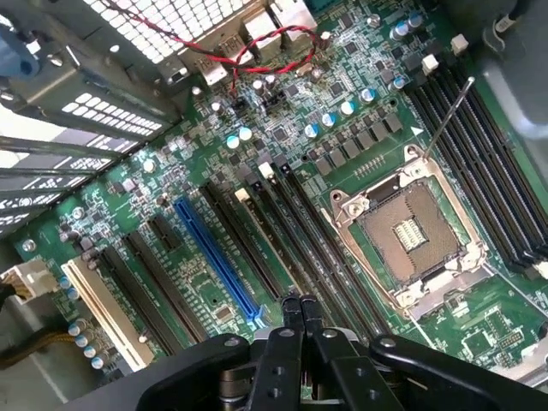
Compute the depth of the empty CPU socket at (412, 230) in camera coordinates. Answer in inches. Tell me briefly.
About 8.7 in.

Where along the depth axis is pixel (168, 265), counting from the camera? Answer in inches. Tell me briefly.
Around 9.0 in.

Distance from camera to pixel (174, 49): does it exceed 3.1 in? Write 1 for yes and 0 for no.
1

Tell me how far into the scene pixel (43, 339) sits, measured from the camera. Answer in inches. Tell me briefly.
I'd say 8.4 in.

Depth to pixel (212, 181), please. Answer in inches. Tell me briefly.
That's 8.7 in.

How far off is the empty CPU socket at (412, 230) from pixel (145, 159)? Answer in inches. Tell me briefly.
roughly 7.2 in

